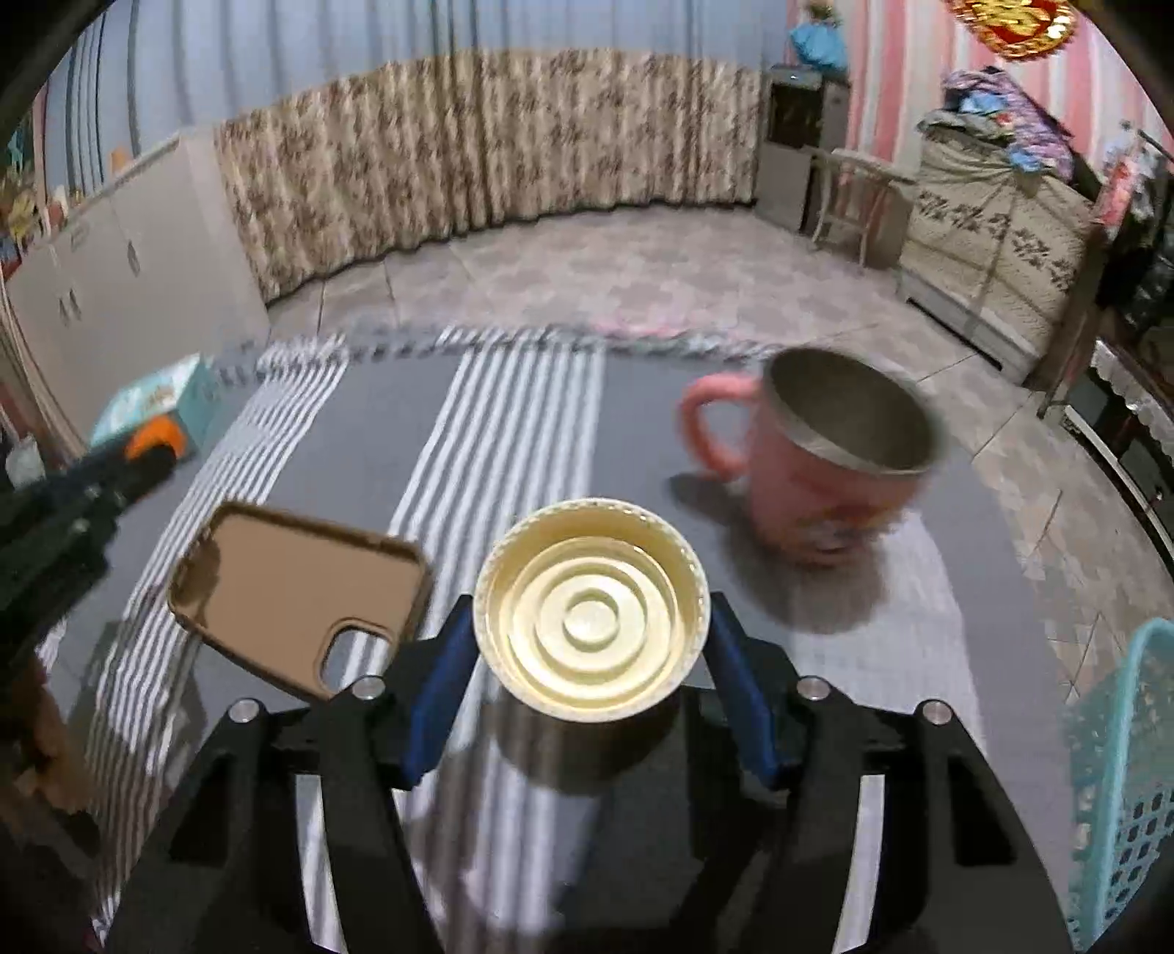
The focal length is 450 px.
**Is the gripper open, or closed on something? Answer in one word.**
Closed

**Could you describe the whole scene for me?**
A black gripper with blue pads holds a round cream-coloured object with concentric rings over a table covered in a grey and white striped cloth. A pink mug, a brown phone case and a small light blue box are also on the table. Behind it is a tiled room with long curtains, pale cabinets and a pile of fabric on a covered piece of furniture.

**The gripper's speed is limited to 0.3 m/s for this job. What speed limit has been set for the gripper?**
The gripper's speed limit is 0.3 m/s.

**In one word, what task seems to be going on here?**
Grasping

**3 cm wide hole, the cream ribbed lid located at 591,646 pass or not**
Nope.

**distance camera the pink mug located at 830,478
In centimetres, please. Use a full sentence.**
The distance from the camera to the pink mug located at 830,478 comes out to 13.2 cm.

